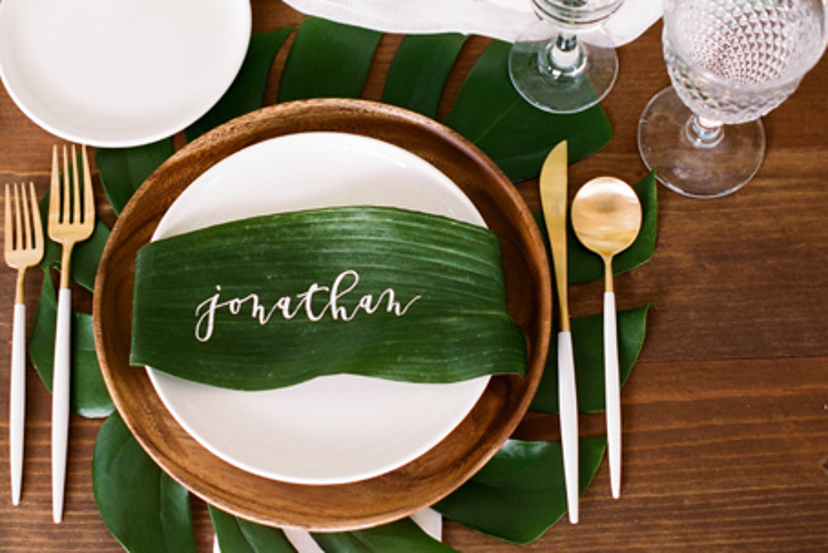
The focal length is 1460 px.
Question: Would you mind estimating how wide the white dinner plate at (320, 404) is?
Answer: 0.206 metres

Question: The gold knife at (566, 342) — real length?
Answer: 0.232 metres

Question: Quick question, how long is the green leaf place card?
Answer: 0.221 metres

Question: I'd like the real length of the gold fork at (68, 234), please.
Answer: 0.237 metres

